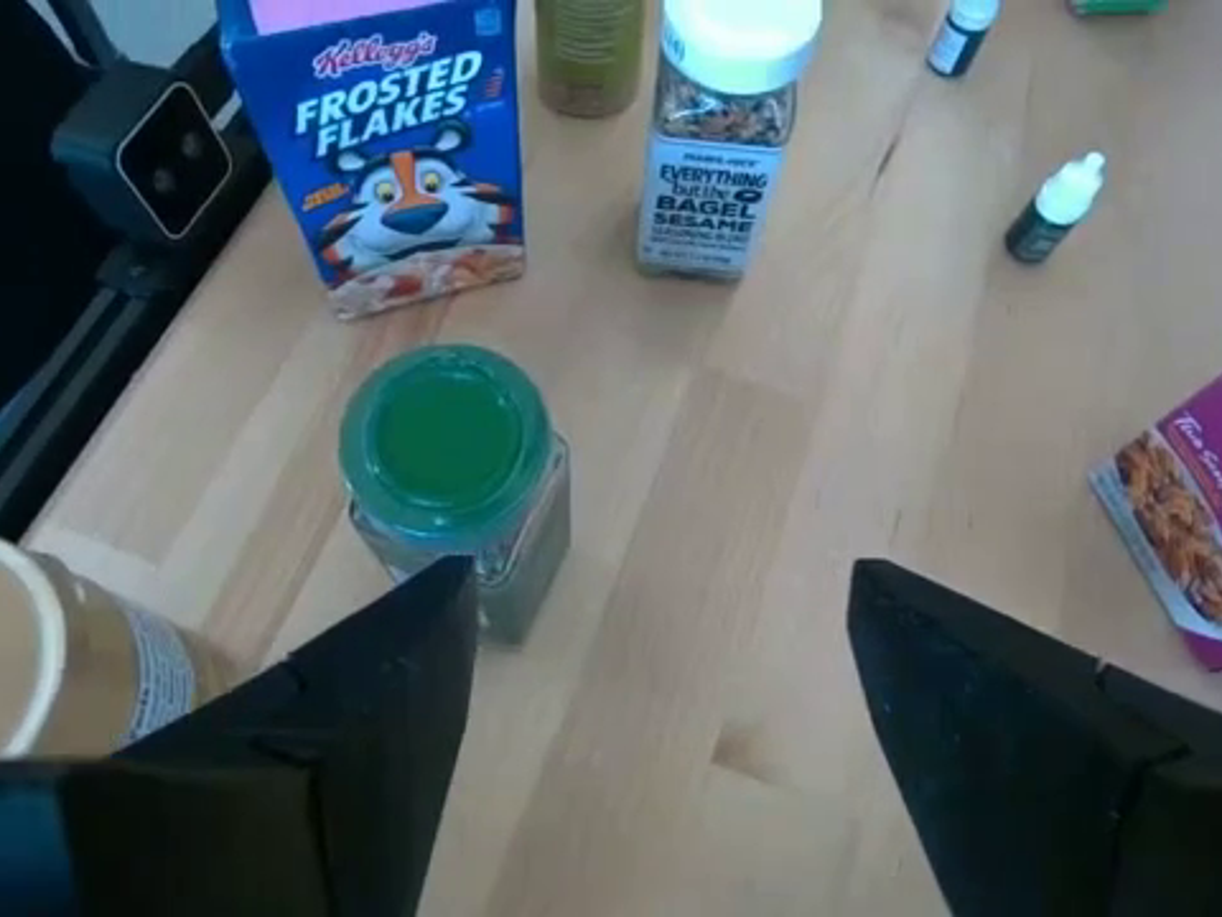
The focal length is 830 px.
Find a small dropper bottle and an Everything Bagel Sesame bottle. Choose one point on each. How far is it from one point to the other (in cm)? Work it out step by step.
Small dropper bottle: pixel (1055, 210), depth ~ 30.1 cm
Everything Bagel Sesame bottle: pixel (724, 128), depth ~ 24.5 cm
Difference across the image ~ 13.1 cm
Depth difference = 30.1 - 24.5 = 5.6 cm
Distance = sqrt(difference across the image**2 + depth difference**2) = sqrt(13.1**2 + 5.6**2) = 14.2 cm
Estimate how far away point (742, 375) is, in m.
0.30
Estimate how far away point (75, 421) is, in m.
0.29
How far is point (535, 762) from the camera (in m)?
0.25
